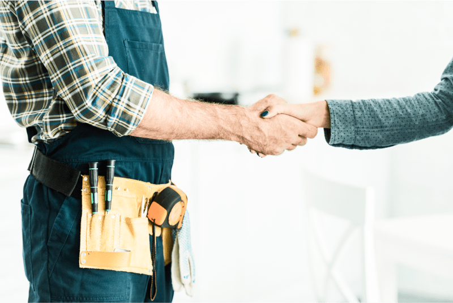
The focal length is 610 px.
**What is the distance between the camera and the screwdriver at pixel (x=109, y=184), in m?**
Maybe 1.32 m.

**How far is the screwdriver at pixel (x=109, y=184) located from the white work glove at pixel (x=183, y=257), in m?**
0.29 m

**How far from point (x=258, y=108) is the orange tape measure at pixel (x=168, y=208), in m?**
Best guess: 0.35 m.

**Give the 3D distance separating the tool pouch at pixel (x=119, y=229) and point (x=142, y=102). Report lengths in m.**
It comes to 0.29 m.

**Range to the tool pouch, in m?**
Depth: 1.35 m.

**Depth reading at point (x=326, y=110), in m?**
Point (x=326, y=110) sits about 1.61 m away.

**Compute the depth of the white work glove at pixel (x=183, y=257) in camera coordinates. Report lengths in m.**
Depth: 1.49 m.

